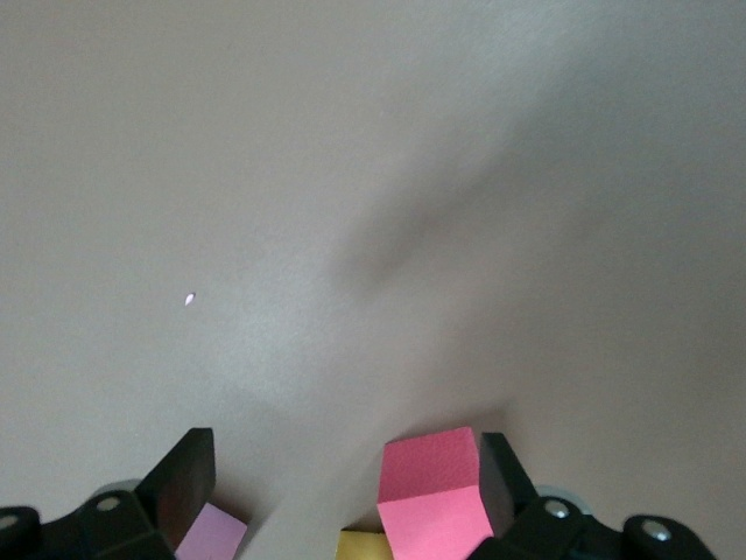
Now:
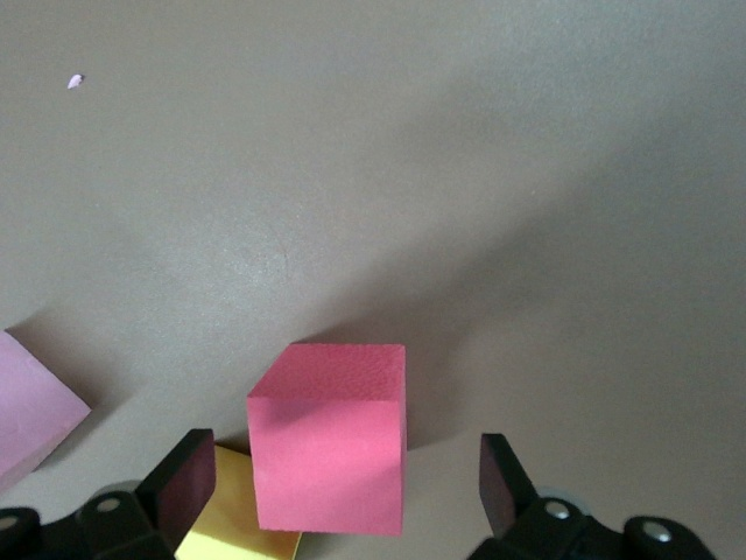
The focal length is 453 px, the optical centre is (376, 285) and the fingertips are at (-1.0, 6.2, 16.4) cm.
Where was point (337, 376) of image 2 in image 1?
[432, 470]
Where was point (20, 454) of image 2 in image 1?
out of view
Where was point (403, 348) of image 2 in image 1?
[470, 429]
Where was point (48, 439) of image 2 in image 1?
[228, 556]
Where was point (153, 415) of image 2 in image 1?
[293, 519]
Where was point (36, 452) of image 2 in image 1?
out of view
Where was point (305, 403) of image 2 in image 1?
[418, 499]
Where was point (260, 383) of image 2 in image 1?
[381, 488]
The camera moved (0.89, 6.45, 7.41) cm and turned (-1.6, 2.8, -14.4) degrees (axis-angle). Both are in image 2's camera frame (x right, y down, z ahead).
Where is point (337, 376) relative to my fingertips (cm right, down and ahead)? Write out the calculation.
In image 1: (432, 470)
Lens distortion: small
With the camera's turn undone = (432, 470) rotated by (1.6, -2.8, 14.4) degrees = (364, 460)
Parallax in y = 460 - 376 = 84 px
Pixels from centre = 460 - 285 = 175 px
Depth = (focal length × move down - pixels from centre × move ahead) / parallax = (453 × 6.45 - 175 × 7.41) / 84 = (2921.85 - 1296.75) / 84 = 1625.1 / 84 = 19.3 cm
Right of the camera = (x - centre x) × depth / focal length = (337 - 376) × 19.3 / 453 = -1.7 cm
Down from the camera = (y - centre y) × depth / focal length = (376 - 285) × 19.3 / 453 = 3.9 cm
Offset = (right, down, depth) - fingertips = (-1.7, 3.9, 19.3) - (-1.0, 6.2, 16.4) = (-0.7, -2.3, 2.9) cm
If I closed now, would that point be between the fingertips? no
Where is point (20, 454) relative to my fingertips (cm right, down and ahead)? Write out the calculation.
In image 1: out of view, so can't triangulate
Depth by eye ≈ 20.2 cm
Right of the camera = (x - centre x) × depth / focal length = (20 - 376) × 20.2 / 453 = -15.9 cm
Down from the camera = (y - centre y) × depth / focal length = (454 - 285) × 20.2 / 453 = 7.5 cm
Offset = (right, down, depth) - fingertips = (-15.9, 7.5, 20.2) - (-1.0, 6.2, 16.4) = (-14.9, 1.3, 3.8) cm
If I closed now, would that point be between the fingertips? no
